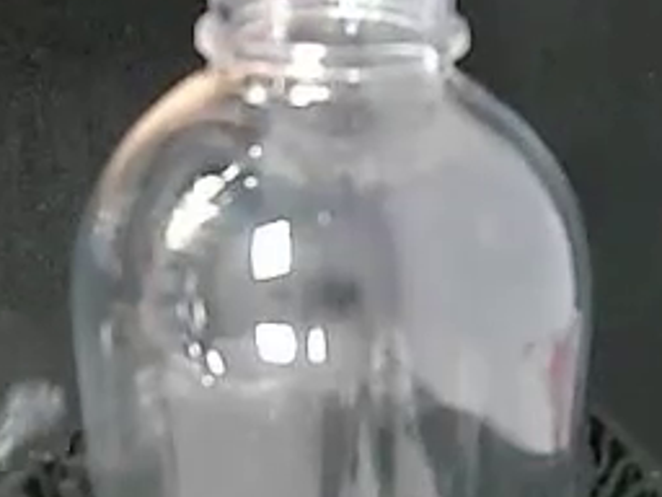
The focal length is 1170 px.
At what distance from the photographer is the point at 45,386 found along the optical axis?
0.242m

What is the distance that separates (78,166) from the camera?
245mm

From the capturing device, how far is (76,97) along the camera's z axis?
245 millimetres

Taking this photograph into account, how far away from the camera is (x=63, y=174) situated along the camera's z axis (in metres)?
0.244

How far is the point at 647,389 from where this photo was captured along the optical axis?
26.4 centimetres

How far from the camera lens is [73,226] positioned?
0.803ft

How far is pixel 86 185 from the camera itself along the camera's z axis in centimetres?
24.5

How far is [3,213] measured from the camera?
9.53 inches

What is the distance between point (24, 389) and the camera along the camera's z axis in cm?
24.2
